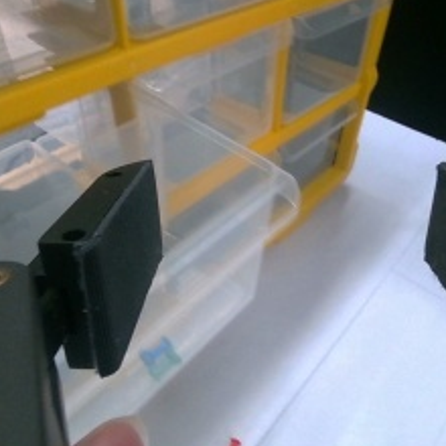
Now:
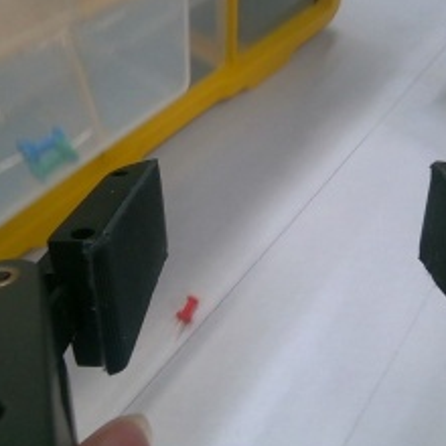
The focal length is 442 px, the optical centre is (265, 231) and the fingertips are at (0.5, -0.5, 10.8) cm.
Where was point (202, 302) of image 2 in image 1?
[244, 444]
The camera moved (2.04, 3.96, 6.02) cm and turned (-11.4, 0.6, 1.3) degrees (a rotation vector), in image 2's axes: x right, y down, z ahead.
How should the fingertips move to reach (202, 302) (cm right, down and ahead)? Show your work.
Match in image 1: (244, 444)
Lens distortion: small
Corrected for the turn = (244, 444) rotated by (11.4, -0.6, -1.3) degrees = (245, 344)
Disparity in x = 245 - 202 = 43 px
Pixels from centre = 245 - 265 = -20 px
Depth = (focal length · move right - pixels from centre · move ahead) / disparity = (442 · 2.04 - (-20) · 6.02) / 43 = (901.68 - (-120.4)) / 43 = 1022.08 / 43 = 23.8 cm
Right of the camera = (x - centre x) · depth / focal length = (202 - 265) · 23.8 / 442 = -3.4 cm
Down from the camera = (y - centre y) · depth / focal length = (302 - 231) · 23.8 / 442 = 3.8 cm
Offset = (right, down, depth) - fingertips = (-3.4, 3.8, 23.8) - (0.5, -0.5, 10.8) = (-3.9, 4.3, 13.0) cm
If I closed now, would that point be between the fingertips? no
